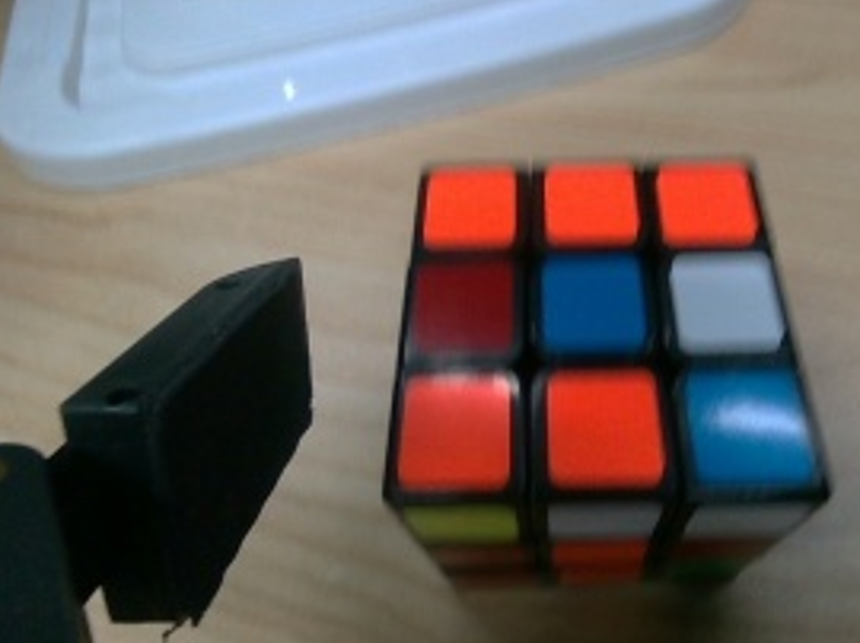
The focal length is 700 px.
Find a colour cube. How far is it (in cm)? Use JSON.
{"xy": [606, 459], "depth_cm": 9.0}
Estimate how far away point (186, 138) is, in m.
0.19
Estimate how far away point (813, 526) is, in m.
0.14
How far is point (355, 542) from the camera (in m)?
0.14
